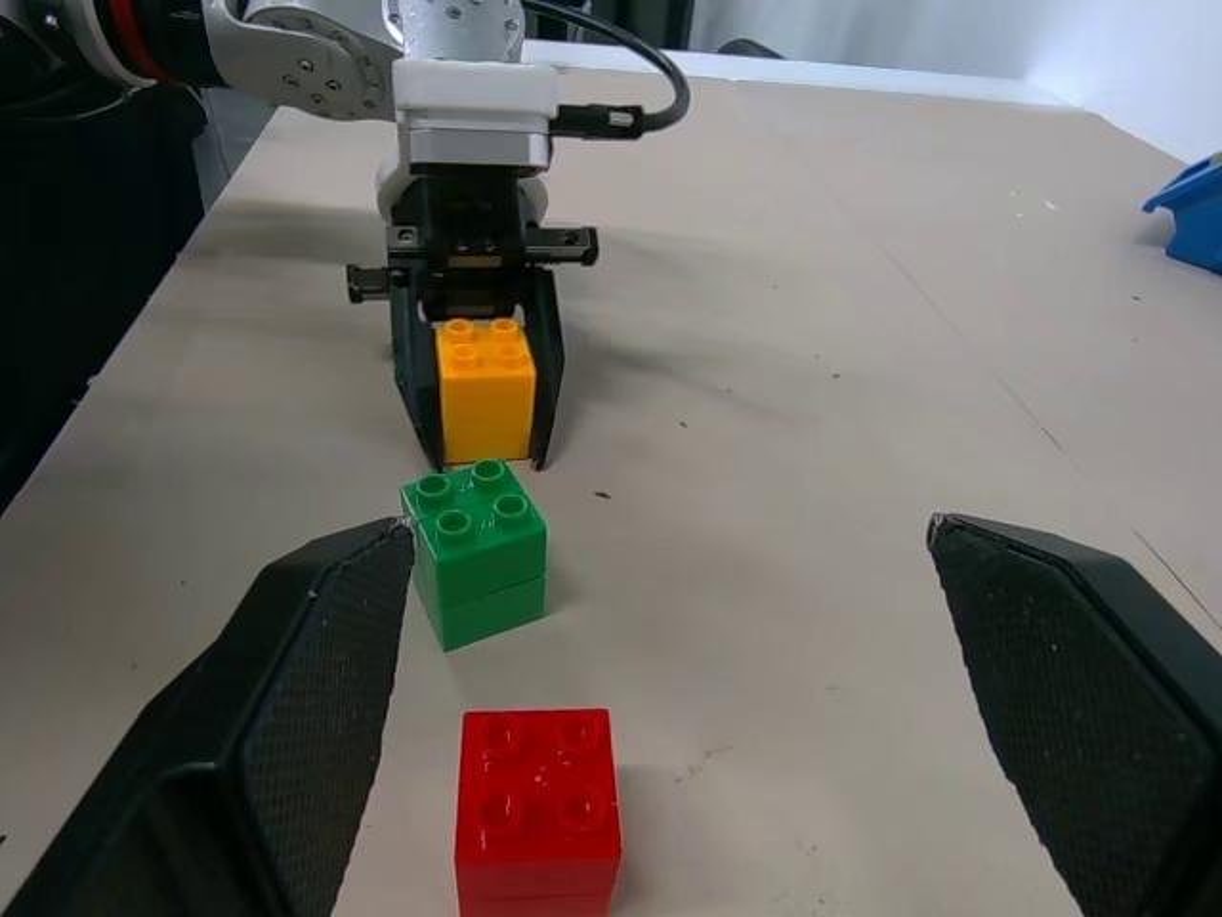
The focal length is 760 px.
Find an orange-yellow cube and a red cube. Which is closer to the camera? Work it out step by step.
Orange-yellow cube: pixel (485, 363), depth ≈ 24.7 cm
Red cube: pixel (537, 839), depth ≈ 13.8 cm
Depths: 13.8 < 24.7
Answer: red cube
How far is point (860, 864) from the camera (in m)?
0.167
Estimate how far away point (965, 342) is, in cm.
35.3
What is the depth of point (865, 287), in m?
0.384
